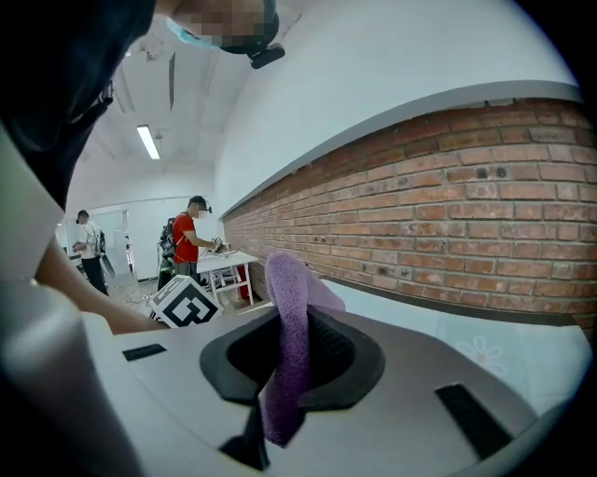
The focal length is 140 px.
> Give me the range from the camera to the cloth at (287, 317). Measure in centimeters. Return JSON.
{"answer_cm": 8.6}
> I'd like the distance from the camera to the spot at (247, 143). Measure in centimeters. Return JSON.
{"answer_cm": 121.7}
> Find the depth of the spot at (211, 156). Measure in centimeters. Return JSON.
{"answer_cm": 320.6}
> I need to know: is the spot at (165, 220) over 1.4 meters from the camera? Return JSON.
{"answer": true}
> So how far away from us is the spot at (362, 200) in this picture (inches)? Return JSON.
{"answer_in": 23.2}
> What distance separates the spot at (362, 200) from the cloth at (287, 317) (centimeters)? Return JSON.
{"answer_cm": 62.6}
